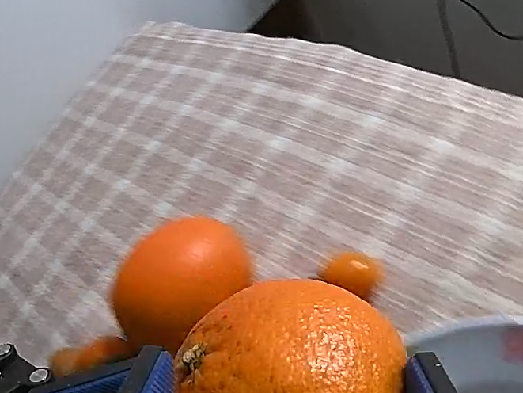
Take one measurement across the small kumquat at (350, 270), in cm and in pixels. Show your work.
Actual size ≈ 2.8 cm
Opposite edges: (328, 260), (380, 284)
Size in the image = √((380 - 328)² + (284 - 260)²) = 57 px
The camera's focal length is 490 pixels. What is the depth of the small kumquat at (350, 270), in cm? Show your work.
Depth = focal length × actual size / size in the image = 490 × 2.8 / 57 = 24.1 cm
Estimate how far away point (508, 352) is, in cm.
18.3
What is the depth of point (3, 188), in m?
0.419
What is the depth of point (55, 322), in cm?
30.7
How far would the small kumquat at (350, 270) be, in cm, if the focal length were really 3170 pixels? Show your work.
Depth = focal length × actual size / size in the image = 3170 × 2.8 / 57 = 155.7 cm
